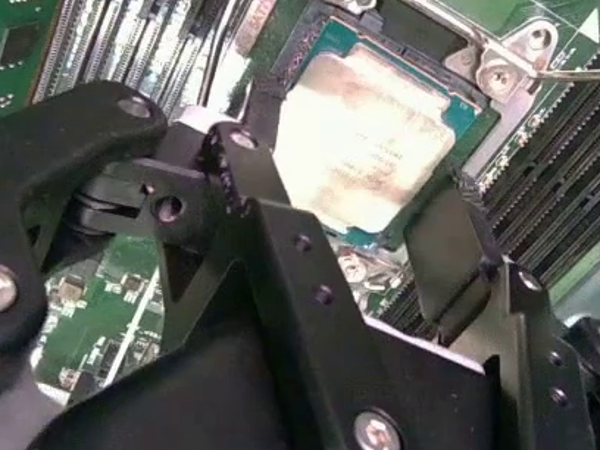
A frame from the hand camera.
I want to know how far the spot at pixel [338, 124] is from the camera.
The estimated depth of the spot at pixel [338, 124] from the camera is 14.6 centimetres.
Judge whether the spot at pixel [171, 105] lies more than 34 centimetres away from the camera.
No.
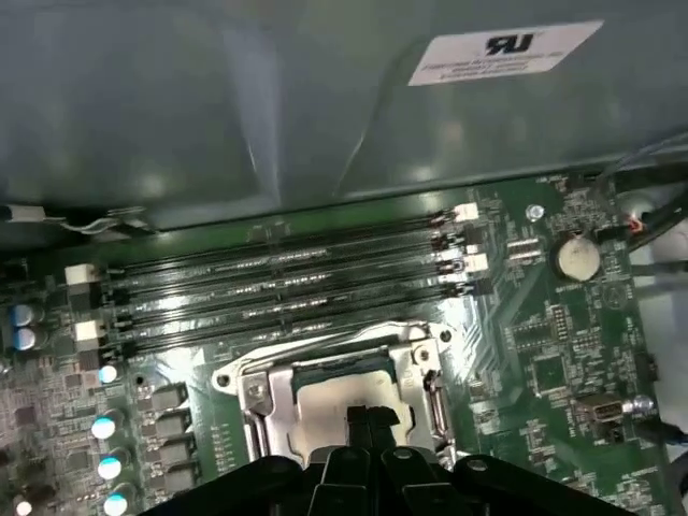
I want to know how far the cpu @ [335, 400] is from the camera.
The estimated depth of the cpu @ [335, 400] from the camera is 16.8 centimetres.
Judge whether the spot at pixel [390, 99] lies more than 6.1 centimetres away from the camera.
Yes.
